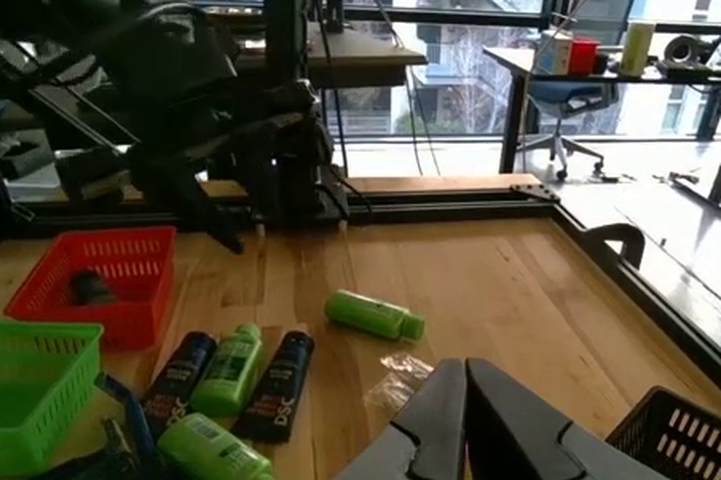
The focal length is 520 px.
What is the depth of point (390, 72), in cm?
110.5
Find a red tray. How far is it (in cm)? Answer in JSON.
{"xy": [130, 254], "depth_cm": 55.0}
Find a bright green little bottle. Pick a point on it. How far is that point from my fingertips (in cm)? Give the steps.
Where the fingertips would meet: at (472, 374), depth ≈ 10.9 cm
Bright green little bottle: at (222, 393), depth ≈ 39.7 cm
Forward = object depth − fingertip depth = 39.7 − 10.9 = 28.8 cm
Right of the fingertips ≈ -16.4 cm
Down from the fingertips ≈ 6.4 cm
Straight-line distance = √(forward² + right² + down²) = √(28.8² + (-16.4)² + 6.4²) = 33.8 cm
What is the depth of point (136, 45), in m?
0.323
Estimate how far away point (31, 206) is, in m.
0.651
